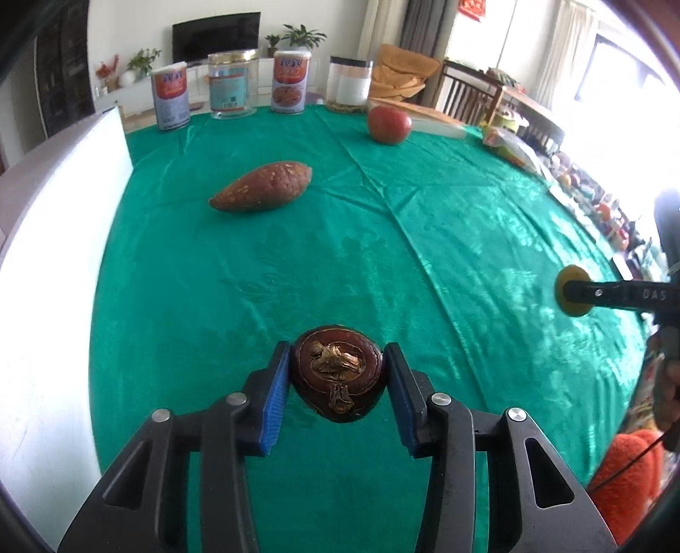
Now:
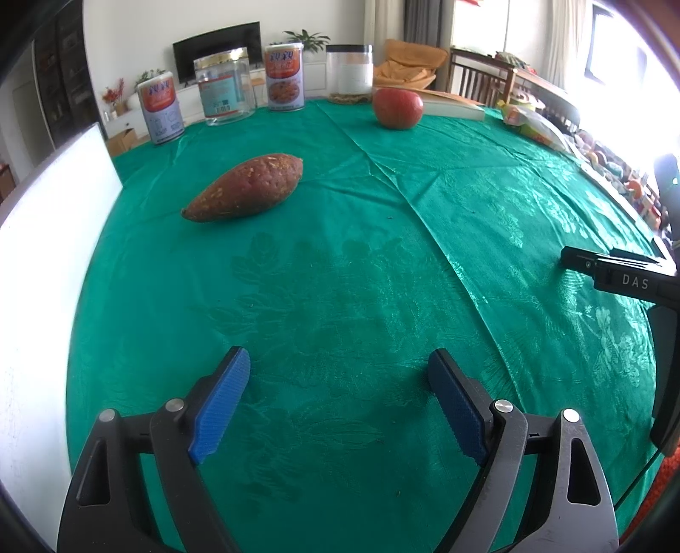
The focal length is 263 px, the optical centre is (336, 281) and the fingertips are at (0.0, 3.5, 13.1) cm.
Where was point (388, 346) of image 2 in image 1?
[375, 316]
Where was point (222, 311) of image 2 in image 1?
[249, 285]
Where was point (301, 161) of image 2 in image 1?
[311, 170]
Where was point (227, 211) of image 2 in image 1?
[249, 205]
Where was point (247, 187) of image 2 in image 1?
[270, 188]
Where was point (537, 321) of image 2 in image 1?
[487, 309]
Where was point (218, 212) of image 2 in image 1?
[242, 204]
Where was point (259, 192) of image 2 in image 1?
[278, 192]
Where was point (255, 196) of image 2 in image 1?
[274, 195]
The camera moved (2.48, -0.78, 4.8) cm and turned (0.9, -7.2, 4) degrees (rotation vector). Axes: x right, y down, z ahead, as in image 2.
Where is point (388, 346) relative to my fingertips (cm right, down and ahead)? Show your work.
Match in image 1: (375, 316)
Lens distortion: small
Corrected for the turn = (375, 316) rotated by (-0.9, 7.2, -4) degrees = (412, 317)
Shift in y = 317 - 346 = -29 px
Pixels from centre = 317 - 281 = 36 px
Depth = (focal length * move down - pixels from centre * move ahead) / shift = (263 * (-0.78) - 36 * 4.8) / (-29) = (-205.14 - 172.8) / (-29) = -377.94 / (-29) = 13.0 cm
Right of the camera = (x - centre x) * depth / focal length = (388 - 336) * 13.0 / 263 = 2.6 cm
Down from the camera = (y - centre y) * depth / focal length = (346 - 281) * 13.0 / 263 = 3.2 cm
From the fingertips = (right, down, depth) - fingertips = (2.6, 3.2, 13.0) - (0.0, 3.5, 13.1) = (2.6, -0.3, -0.1) cm
Between the fingers? maybe
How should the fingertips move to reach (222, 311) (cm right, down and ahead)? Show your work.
Match in image 1: (249, 285)
Lens distortion: small
Corrected for the turn = (249, 285) rotated by (-0.9, 7.2, -4) degrees = (285, 294)
Shift in x = 285 - 222 = 63 px
Pixels from centre = 285 - 336 = -51 px
Depth = (focal length * move right - pixels from centre * move ahead) / shift = (263 * 2.48 - (-51) * 4.8) / 63 = (652.24 - (-244.8)) / 63 = 897.04 / 63 = 14.2 cm
Right of the camera ≈ -6.6 cm
Down from the camera ≈ 1.7 cm
From the fingertips = (right, down, depth) - fingertips = (-6.6, 1.7, 14.2) - (0.0, 3.5, 13.1) = (-6.6, -1.8, 1.1) cm
Between the fingers? no
